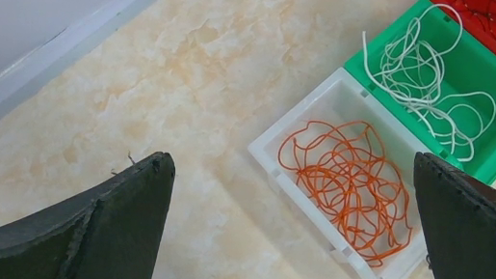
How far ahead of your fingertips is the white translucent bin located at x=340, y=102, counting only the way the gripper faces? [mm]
Close to 198 mm.
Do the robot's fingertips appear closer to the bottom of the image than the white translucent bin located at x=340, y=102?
Yes.
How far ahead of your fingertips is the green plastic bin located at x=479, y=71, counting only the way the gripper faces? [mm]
Close to 225 mm.
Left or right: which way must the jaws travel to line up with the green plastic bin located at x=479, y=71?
Hmm, right.
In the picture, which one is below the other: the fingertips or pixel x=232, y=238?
In the picture, pixel x=232, y=238 is below the fingertips.
